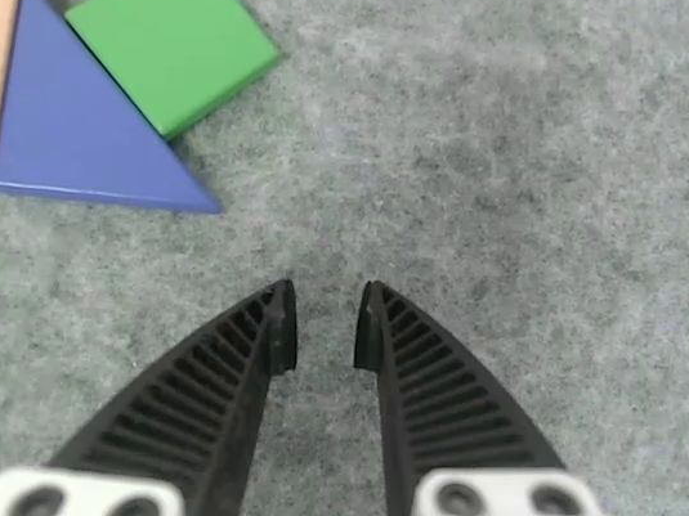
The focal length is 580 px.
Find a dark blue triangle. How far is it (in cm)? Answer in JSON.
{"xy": [77, 124], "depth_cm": 12.8}
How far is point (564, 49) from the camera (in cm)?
17.2
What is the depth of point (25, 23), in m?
0.130
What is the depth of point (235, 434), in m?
0.088
